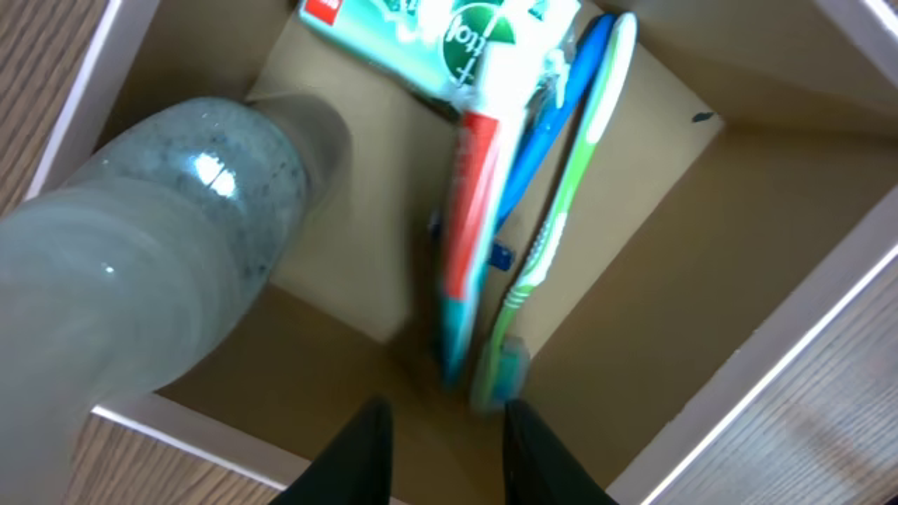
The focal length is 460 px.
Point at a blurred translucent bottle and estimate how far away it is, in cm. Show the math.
Location: (169, 265)
Edge pixels: (52, 191), (210, 350)
Size in the image = √((210 - 52)² + (350 - 191)²) = 224 px
True size ≈ 4.0 cm
Depth = focal length × true size / size in the image = 460 × 4.0 / 224 = 8.2 cm
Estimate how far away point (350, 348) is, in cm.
21.1
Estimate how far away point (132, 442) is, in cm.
24.4
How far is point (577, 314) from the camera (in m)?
0.234
